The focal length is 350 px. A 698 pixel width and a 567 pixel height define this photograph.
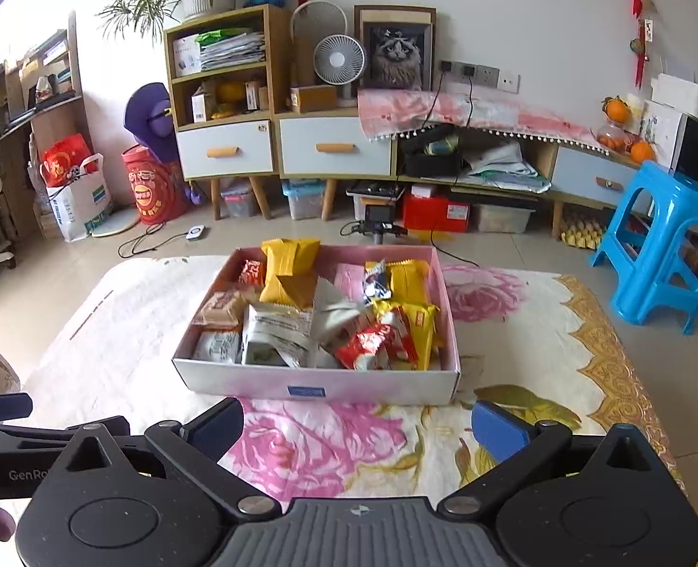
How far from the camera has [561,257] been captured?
3.607ft

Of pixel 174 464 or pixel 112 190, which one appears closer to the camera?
pixel 174 464

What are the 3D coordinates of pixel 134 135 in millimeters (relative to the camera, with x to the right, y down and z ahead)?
(-811, -583, 1072)

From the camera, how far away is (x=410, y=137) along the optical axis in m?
1.032

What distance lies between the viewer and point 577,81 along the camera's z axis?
1000 mm

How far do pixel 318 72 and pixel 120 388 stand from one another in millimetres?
1127

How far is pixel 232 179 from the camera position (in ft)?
4.238

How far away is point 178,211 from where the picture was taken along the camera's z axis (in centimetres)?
138.8

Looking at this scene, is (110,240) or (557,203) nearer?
(557,203)

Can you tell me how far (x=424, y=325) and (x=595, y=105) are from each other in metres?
1.395

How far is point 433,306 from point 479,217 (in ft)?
3.239

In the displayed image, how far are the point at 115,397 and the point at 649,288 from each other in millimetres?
1235

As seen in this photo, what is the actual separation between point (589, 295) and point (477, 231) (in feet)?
2.734

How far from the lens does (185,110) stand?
3.559 feet

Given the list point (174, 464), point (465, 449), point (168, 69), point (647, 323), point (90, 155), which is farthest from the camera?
point (90, 155)

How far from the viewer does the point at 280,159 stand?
1131 millimetres

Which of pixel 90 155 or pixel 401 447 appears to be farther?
pixel 90 155

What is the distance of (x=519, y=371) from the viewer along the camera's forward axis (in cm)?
31.8

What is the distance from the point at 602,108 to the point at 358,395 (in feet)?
4.904

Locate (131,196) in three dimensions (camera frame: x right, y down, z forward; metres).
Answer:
(-1.123, -0.475, 1.536)

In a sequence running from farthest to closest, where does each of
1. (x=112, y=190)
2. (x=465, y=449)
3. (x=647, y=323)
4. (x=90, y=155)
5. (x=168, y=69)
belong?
(x=112, y=190) > (x=90, y=155) > (x=168, y=69) > (x=647, y=323) > (x=465, y=449)

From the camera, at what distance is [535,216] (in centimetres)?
127.2

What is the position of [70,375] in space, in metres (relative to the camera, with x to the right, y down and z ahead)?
(-0.347, 0.102, 0.324)
